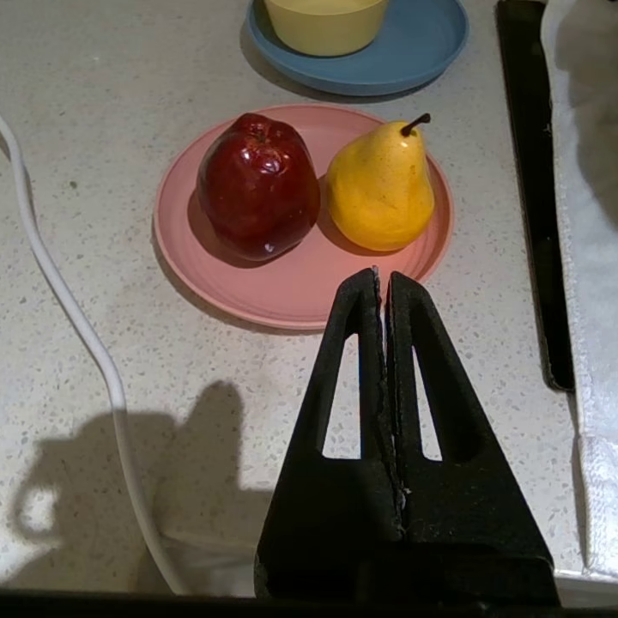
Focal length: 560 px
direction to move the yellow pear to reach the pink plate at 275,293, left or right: left
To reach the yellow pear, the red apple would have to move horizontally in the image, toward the right.
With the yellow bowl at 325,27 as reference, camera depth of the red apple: closer.
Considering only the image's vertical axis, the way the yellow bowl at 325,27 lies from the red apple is up.
